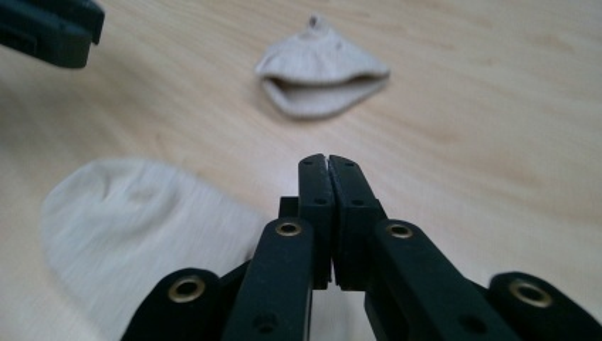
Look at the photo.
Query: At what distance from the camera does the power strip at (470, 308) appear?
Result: not in frame
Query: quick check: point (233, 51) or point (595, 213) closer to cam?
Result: point (595, 213)
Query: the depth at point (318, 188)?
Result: about 3.3 in
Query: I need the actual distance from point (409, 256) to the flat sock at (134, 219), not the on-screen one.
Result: about 6.0 in
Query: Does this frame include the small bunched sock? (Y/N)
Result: Y
